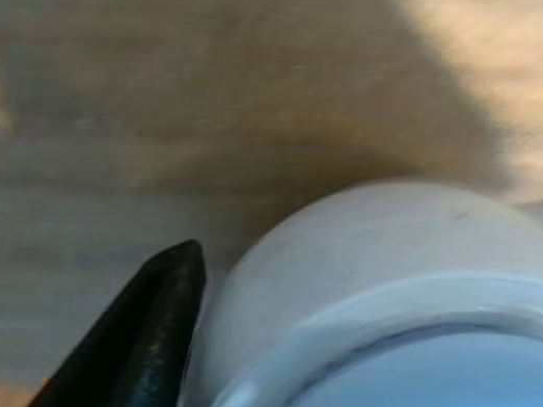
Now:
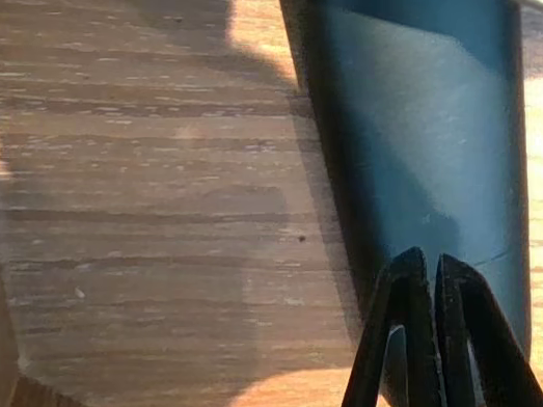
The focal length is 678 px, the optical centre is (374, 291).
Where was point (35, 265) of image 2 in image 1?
out of view
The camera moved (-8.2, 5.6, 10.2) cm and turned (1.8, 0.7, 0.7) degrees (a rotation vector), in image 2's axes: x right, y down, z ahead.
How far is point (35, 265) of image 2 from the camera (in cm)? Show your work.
Same point in image 1: out of view, so can't triangulate
Depth: about 16.7 cm
